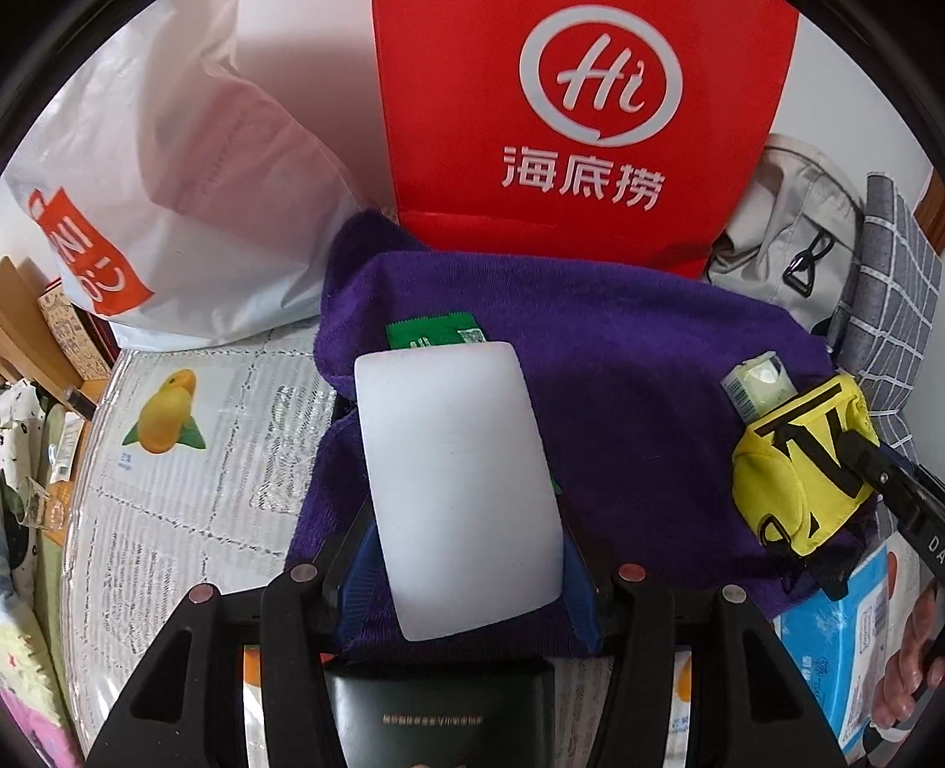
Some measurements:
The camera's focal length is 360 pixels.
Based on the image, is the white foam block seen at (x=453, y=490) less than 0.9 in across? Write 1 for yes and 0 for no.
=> 0
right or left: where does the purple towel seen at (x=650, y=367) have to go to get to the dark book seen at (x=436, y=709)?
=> Left.
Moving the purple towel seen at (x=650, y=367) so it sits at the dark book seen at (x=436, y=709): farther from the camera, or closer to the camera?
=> Closer.
